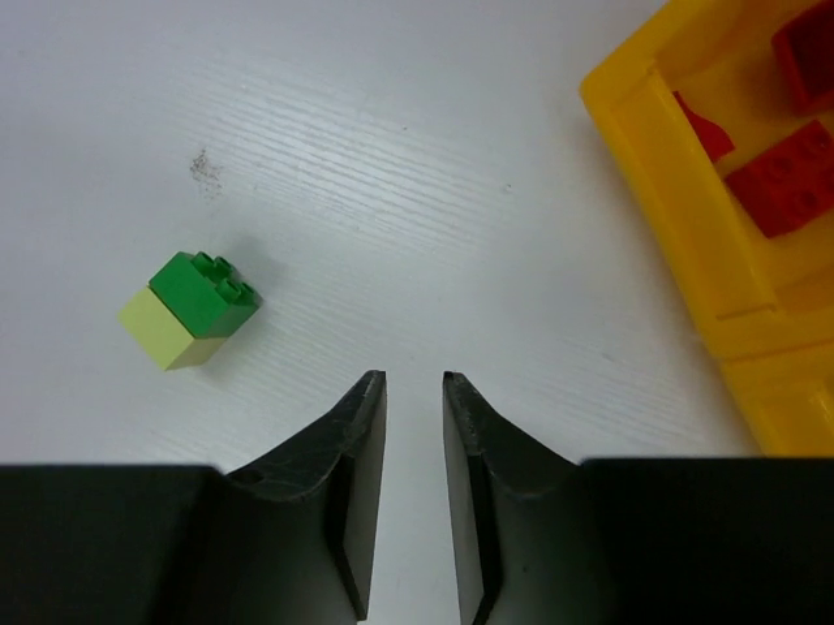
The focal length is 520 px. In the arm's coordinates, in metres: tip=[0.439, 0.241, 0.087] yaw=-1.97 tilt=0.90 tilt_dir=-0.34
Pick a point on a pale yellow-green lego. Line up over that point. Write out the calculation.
Pale yellow-green lego: pixel (146, 318)
Going straight down, the gripper lands at: (429, 365)
Error right in the image ≈ -0.114 m
Error up in the image ≈ 0.021 m
Image right, in the arm's axes = (cos(yaw), sin(yaw)) = (cos(-1.97), sin(-1.97)) = (-0.389, -0.921)
Image up, in the arm's axes = (-sin(yaw), cos(yaw)) = (0.921, -0.389)
Move = error right × image right + error up × image up = -0.114 × (-0.389, -0.921) + 0.021 × (0.921, -0.389) = (0.064, 0.097) m
New position = tip + move = (0.439, 0.241) + (0.064, 0.097) = (0.503, 0.338) m
Length of the move = √(0.064² + 0.097²) = 0.116 m
Lined up to begin with (within 0.02 m)? 0.116 ≥ 0.02, so no
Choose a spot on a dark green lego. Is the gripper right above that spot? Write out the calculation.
Dark green lego: pixel (201, 289)
Going straight down, the gripper lands at: (429, 365)
Error right in the image ≈ -0.091 m
Error up in the image ≈ 0.032 m
Image right, in the arm's axes = (cos(yaw), sin(yaw)) = (cos(-1.97), sin(-1.97)) = (-0.389, -0.921)
Image up, in the arm's axes = (-sin(yaw), cos(yaw)) = (0.921, -0.389)
Move = error right × image right + error up × image up = -0.091 × (-0.389, -0.921) + 0.032 × (0.921, -0.389) = (0.065, 0.071) m
New position = tip + move = (0.439, 0.241) + (0.065, 0.071) = (0.504, 0.312) m
Length of the move = √(0.065² + 0.071²) = 0.096 m
Lined up (within 0.02 m)? 0.096 ≥ 0.02, so no
